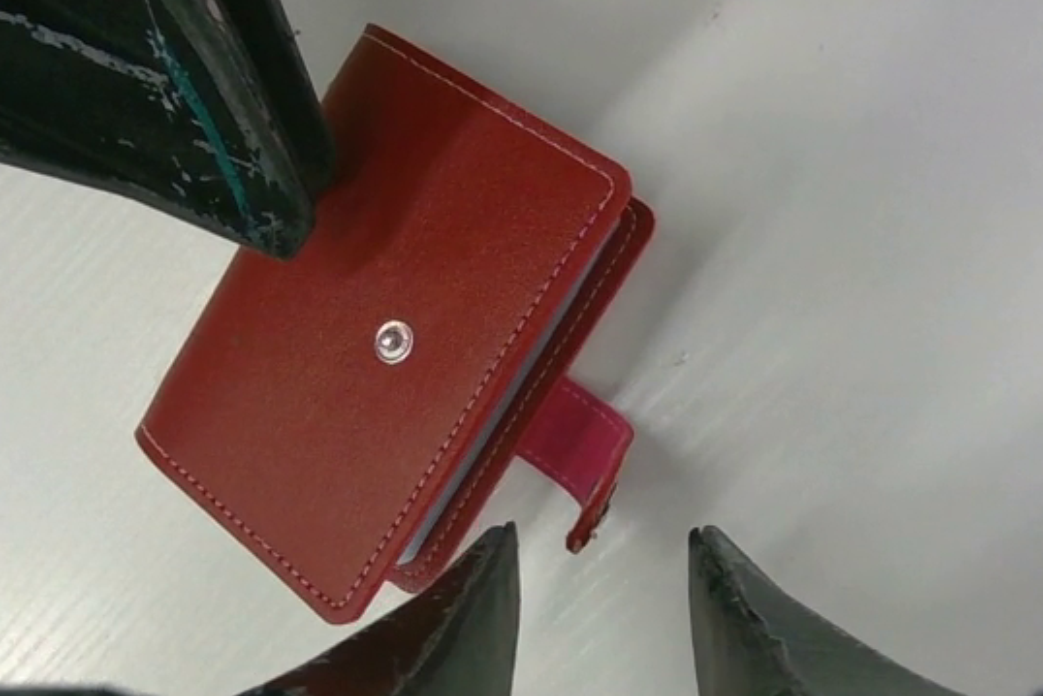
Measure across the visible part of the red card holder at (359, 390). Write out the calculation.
Physical size ≈ 10.4 cm
Opposite edges: (298, 594), (563, 133)
Apparent size = sqrt((563 - 298)^2 + (594 - 133)^2) = 532 px
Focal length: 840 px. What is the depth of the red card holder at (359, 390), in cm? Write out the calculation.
Distance from the camera = focal length * physical size / apparent size = 840 * 10.4 / 532 = 16.4 cm
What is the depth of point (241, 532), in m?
0.171
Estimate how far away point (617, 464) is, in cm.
18.8
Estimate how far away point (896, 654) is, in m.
0.188
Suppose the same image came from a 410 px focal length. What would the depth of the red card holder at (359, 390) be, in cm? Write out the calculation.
Distance from the camera = focal length * physical size / apparent size = 410 * 10.4 / 532 = 8.0 cm
